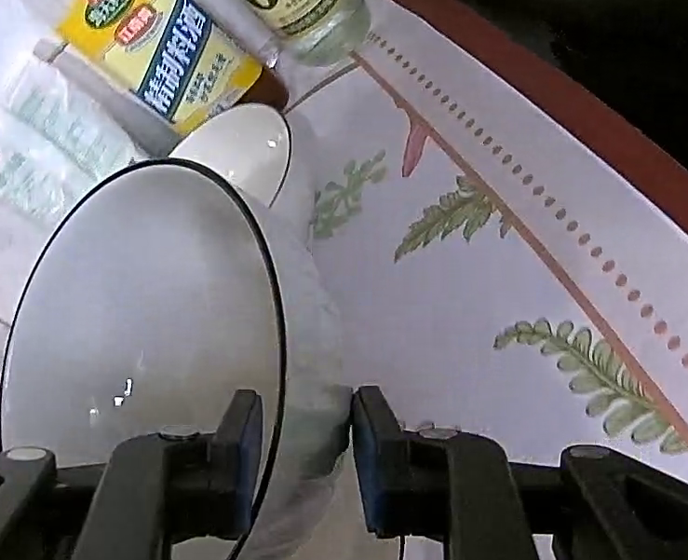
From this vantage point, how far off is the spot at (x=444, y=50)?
Roughly 16.0 inches from the viewpoint.
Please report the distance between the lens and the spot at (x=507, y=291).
Roughly 12.3 inches from the viewpoint.
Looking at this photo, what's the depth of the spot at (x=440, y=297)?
Depth: 13.1 inches.
